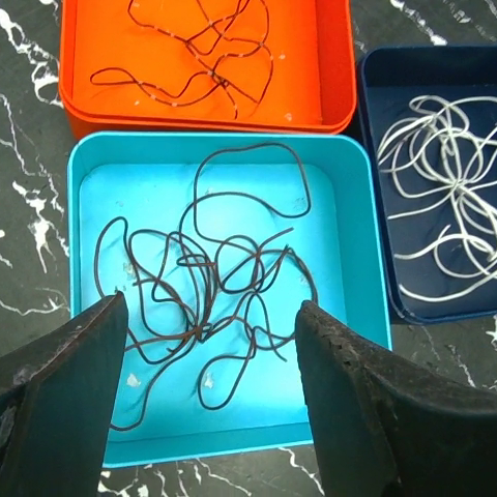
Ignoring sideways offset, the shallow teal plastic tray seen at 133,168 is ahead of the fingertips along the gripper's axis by 16 cm.
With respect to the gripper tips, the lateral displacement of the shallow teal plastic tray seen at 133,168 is 5 cm left.
